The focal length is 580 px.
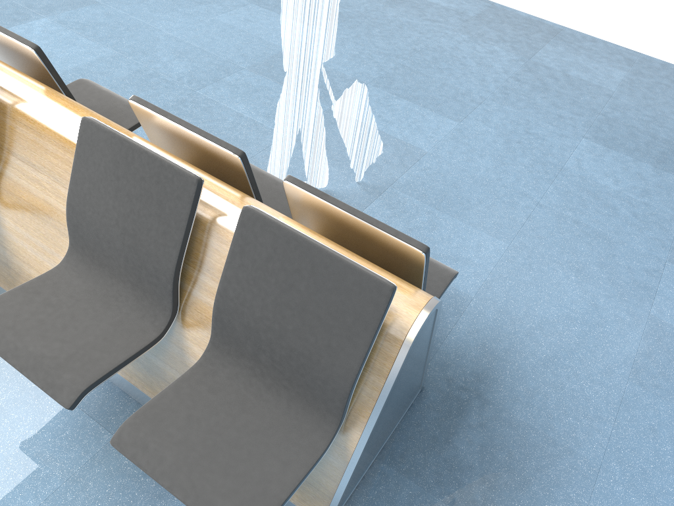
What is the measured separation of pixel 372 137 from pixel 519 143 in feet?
4.19

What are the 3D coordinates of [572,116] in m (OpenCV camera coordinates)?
(1.73, -1.00, 4.29)

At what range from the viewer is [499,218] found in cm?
325

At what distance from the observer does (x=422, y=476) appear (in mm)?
2065

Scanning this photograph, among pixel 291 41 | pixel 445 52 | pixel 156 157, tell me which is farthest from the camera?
pixel 445 52

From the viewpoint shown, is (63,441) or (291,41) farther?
(291,41)

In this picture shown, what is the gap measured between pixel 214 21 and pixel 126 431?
3854 millimetres

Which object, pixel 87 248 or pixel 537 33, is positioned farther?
pixel 537 33

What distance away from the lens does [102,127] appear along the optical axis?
1803 millimetres

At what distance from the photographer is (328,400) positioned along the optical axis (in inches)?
65.1

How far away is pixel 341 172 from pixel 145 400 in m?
1.76

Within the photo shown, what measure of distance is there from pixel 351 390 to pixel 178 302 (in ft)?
2.18

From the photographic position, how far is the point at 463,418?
2.26m

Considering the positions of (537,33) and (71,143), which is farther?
(537,33)

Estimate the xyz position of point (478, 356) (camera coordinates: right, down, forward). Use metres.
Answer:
(0.61, 0.44, 2.50)

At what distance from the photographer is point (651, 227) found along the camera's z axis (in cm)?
338

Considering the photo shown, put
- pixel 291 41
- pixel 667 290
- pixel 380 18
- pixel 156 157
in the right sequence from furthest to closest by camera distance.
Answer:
pixel 380 18, pixel 667 290, pixel 291 41, pixel 156 157

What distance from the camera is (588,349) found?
8.59ft

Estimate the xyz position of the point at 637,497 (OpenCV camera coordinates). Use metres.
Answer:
(1.09, 0.89, 2.12)

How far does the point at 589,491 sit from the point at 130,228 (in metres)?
1.84

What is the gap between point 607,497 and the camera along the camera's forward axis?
6.91 feet

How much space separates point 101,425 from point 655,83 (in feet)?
16.4

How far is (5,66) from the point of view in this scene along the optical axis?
219 centimetres
